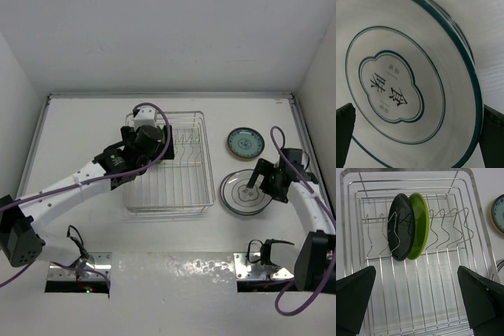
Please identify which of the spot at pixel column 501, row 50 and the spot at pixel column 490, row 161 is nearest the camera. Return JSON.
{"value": "spot at pixel column 490, row 161"}

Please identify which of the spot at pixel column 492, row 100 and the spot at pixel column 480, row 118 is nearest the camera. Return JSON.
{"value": "spot at pixel column 480, row 118"}

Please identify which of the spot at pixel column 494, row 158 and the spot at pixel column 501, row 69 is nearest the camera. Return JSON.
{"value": "spot at pixel column 494, row 158"}

